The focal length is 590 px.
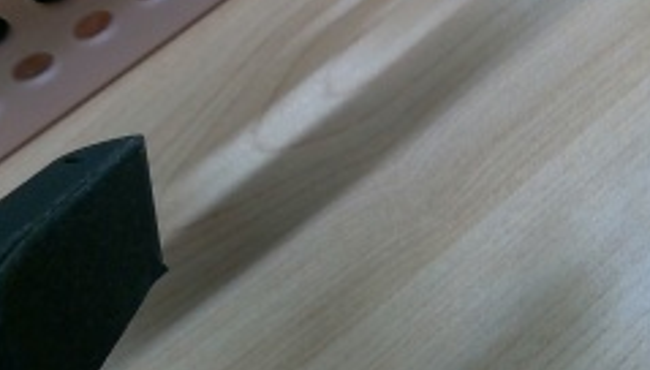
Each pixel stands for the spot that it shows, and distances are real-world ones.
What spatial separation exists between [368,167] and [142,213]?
61 mm

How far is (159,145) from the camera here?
0.15 m

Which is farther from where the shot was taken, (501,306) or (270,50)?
(270,50)

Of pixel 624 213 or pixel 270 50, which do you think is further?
pixel 270 50

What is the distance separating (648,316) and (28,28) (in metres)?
0.14

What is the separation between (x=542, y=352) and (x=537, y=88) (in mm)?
60

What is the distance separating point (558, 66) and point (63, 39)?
112mm

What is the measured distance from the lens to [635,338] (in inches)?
4.76

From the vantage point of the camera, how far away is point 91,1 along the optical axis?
0.12 metres

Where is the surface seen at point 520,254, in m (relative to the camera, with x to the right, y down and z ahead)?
(0.044, 0.015, 0.129)

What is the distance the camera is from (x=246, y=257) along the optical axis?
0.14m

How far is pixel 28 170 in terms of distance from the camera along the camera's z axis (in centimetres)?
15.2

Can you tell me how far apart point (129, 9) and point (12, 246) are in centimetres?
8.2

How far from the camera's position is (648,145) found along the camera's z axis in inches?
5.10

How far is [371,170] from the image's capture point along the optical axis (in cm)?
13.8

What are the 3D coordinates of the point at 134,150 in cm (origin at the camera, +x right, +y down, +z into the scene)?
(-2.8, -0.5, 8.9)

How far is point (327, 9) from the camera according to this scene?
150 millimetres

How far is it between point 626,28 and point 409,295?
0.275 feet

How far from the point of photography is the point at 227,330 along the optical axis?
13.5 centimetres

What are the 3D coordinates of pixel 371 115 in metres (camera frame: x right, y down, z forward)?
(0.011, -0.017, 0.141)
